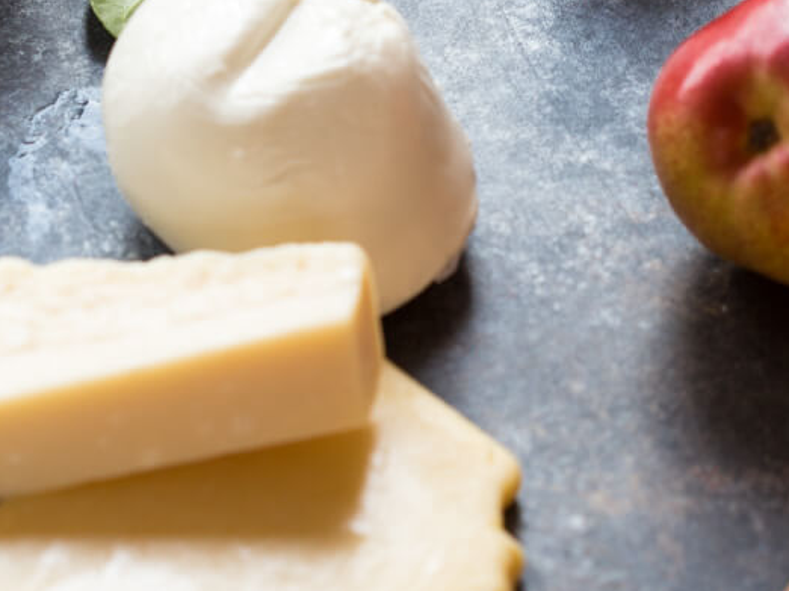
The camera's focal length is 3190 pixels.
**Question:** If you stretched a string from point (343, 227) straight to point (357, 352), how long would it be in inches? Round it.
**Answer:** 2

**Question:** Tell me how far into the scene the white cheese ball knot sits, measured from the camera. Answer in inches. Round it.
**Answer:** 24

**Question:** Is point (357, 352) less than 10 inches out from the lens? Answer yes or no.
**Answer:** No.

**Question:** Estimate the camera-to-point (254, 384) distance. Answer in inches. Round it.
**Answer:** 23

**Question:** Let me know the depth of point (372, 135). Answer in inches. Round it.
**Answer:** 24

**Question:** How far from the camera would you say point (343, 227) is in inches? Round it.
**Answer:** 25

